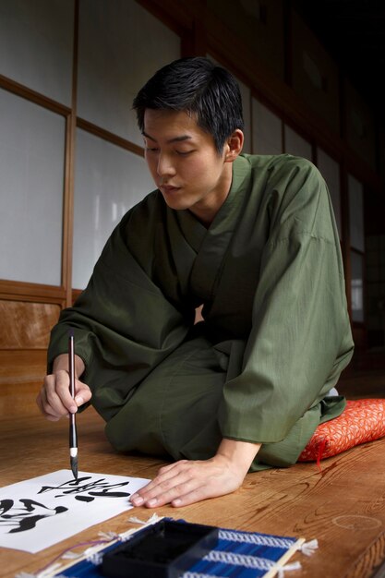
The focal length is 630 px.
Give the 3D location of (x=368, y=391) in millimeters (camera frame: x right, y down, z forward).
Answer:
(1285, 743, 4586)

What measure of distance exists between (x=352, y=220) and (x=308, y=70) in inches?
87.8

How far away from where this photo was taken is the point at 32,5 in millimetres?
3404

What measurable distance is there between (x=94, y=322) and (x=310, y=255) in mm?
734

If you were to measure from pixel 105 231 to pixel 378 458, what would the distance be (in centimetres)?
241

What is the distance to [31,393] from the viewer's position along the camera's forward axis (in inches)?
133

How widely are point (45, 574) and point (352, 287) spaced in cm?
780

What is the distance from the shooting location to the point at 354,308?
28.0 ft

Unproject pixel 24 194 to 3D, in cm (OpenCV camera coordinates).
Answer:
(-89, -50, 332)

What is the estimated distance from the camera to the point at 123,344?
6.40ft

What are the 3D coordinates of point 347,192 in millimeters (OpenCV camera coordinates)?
(2021, -1257, 8203)

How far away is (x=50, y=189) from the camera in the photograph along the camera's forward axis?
3.48 meters

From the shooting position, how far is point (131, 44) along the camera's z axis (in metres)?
4.16

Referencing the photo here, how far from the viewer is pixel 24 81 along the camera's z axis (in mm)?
3311

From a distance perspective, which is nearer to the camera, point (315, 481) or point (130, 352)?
point (315, 481)

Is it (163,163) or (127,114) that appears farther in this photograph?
(127,114)

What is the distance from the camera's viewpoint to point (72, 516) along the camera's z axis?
1196 mm

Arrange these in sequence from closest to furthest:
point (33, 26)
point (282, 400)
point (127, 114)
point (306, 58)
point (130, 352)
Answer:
point (282, 400) < point (130, 352) < point (33, 26) < point (127, 114) < point (306, 58)

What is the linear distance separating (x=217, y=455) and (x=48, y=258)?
7.50 feet

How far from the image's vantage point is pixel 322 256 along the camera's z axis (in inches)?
64.6

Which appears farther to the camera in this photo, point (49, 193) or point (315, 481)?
point (49, 193)

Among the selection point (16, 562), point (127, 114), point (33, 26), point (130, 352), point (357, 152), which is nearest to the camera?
point (16, 562)

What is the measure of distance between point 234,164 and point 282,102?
15.2ft
